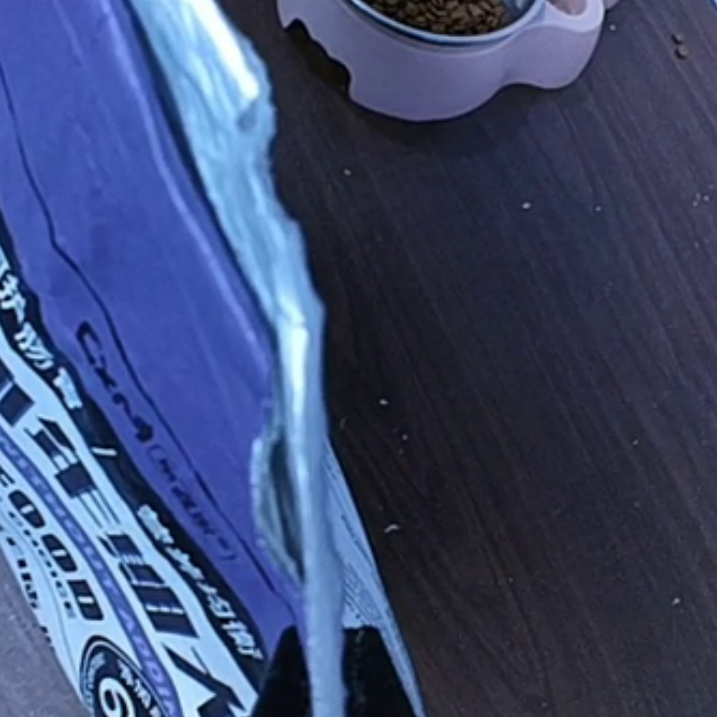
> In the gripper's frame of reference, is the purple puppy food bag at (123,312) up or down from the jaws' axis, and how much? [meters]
0.043m up
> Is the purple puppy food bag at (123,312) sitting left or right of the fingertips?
left
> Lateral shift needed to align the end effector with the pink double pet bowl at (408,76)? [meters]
0.046m right
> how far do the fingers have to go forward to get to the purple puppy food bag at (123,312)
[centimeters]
2.2cm
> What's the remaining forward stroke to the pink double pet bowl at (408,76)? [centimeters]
34.9cm
